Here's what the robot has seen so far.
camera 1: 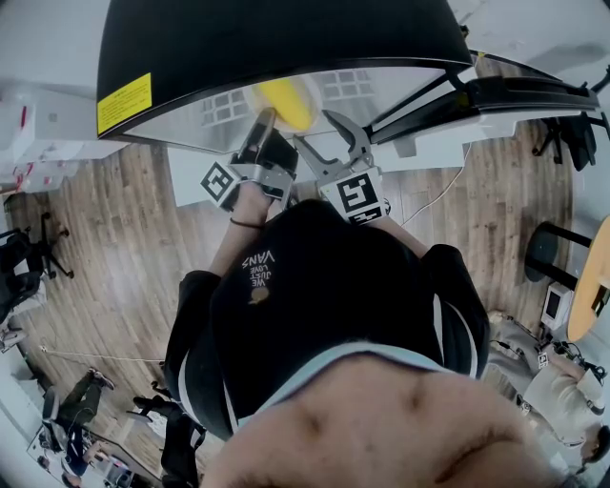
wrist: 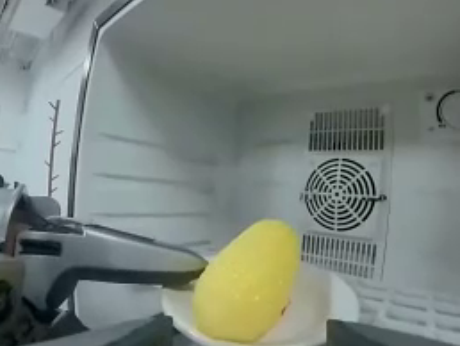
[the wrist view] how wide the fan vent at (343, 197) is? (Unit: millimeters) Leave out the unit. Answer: 79
